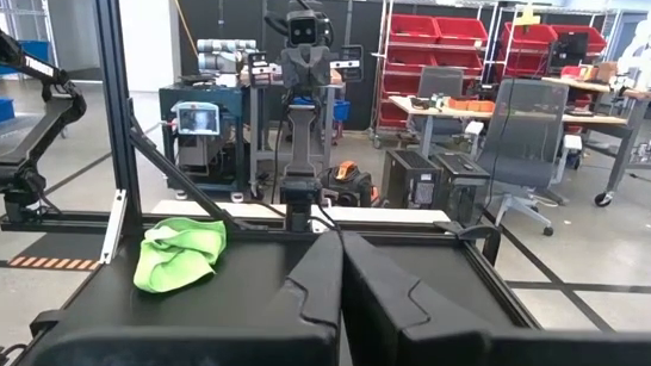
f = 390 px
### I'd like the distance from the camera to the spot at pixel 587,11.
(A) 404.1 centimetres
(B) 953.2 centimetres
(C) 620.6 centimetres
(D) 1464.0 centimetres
A

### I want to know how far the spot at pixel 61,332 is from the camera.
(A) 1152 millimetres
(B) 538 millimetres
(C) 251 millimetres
B

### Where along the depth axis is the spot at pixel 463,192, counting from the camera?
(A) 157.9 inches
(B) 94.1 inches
B

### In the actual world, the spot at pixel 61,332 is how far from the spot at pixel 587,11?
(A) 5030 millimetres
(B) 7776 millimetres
A

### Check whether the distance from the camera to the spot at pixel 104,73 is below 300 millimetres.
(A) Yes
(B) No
B

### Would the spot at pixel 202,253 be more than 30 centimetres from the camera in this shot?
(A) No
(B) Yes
B

